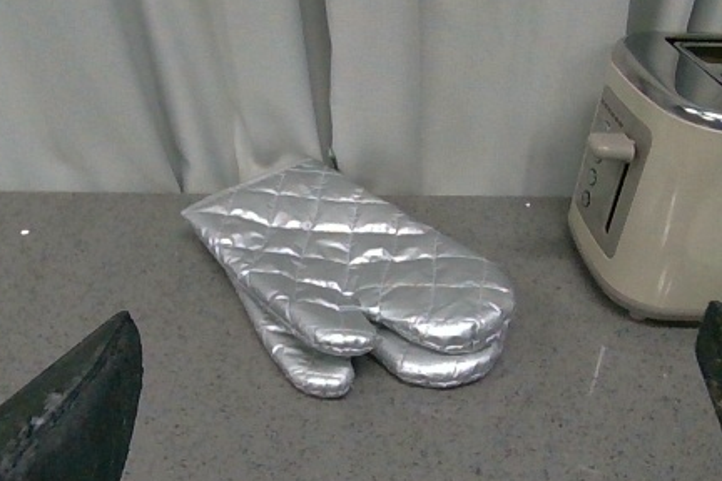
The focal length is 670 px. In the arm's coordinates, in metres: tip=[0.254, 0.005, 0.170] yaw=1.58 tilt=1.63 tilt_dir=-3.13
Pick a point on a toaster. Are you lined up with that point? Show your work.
Toaster: at (719, 194)
Spot straight below the gripper: below the picture
Error right in the picture ~ 0.242 m
Error up in the picture ~ 0.314 m
Picture right, in the arm's axes = (cos(yaw), sin(yaw)) = (cos(1.58), sin(1.58)) = (-0.009, 1.000)
Picture up, in the arm's axes = (-sin(yaw), cos(yaw)) = (-1.000, -0.009)
Move = error right * picture right + error up * picture up = 0.242 * (-0.009, 1.000) + 0.314 * (-1.000, -0.009) = (-0.316, 0.239) m
New position = tip + move = (0.254, 0.005) + (-0.316, 0.239) = (-0.062, 0.244) m
Length of the move = sqrt((-0.316)**2 + 0.239**2) = 0.396 m
Lined up (within 0.02 m)? 0.396 >= 0.02, so no
